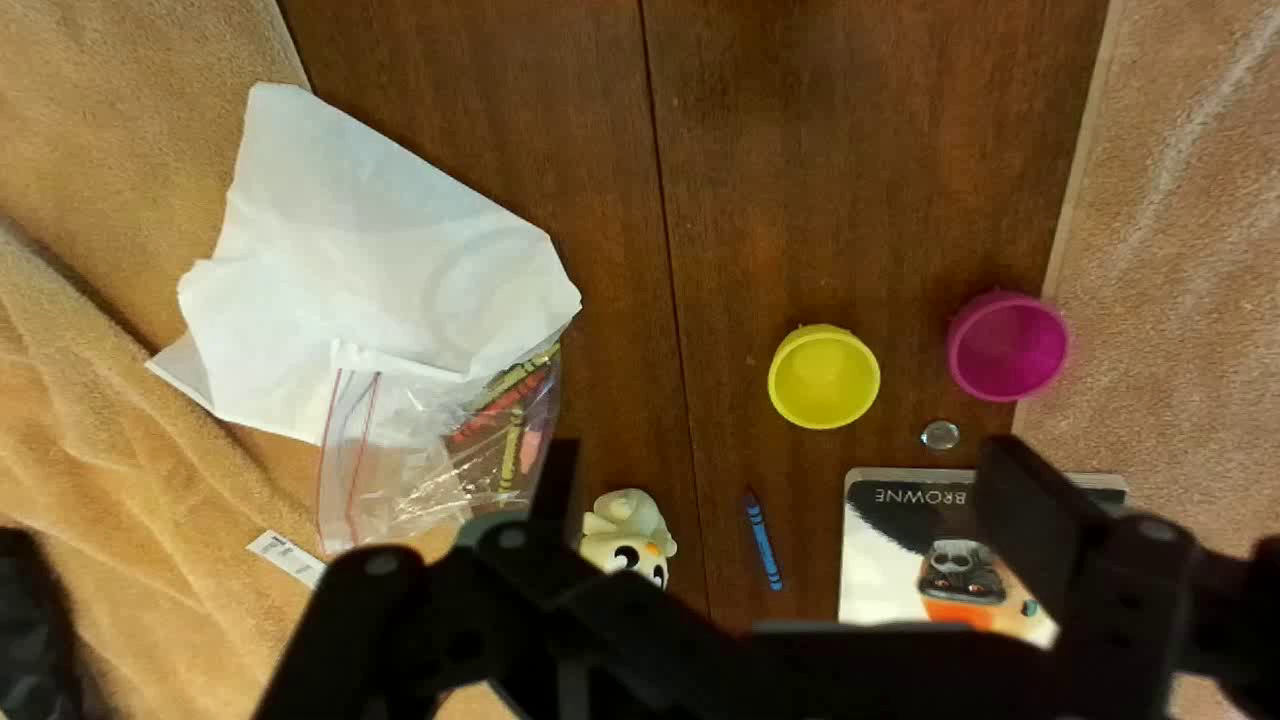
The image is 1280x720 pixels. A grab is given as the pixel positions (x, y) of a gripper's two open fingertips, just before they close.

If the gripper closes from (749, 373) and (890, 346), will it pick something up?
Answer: Yes

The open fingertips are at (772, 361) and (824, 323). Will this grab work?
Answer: No

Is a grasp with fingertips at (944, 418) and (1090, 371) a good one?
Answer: No

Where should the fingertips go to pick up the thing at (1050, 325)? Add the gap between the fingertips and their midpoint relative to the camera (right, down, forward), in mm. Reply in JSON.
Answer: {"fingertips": [[930, 372], [1068, 291]], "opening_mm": 80, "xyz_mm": [192, -17, 400]}

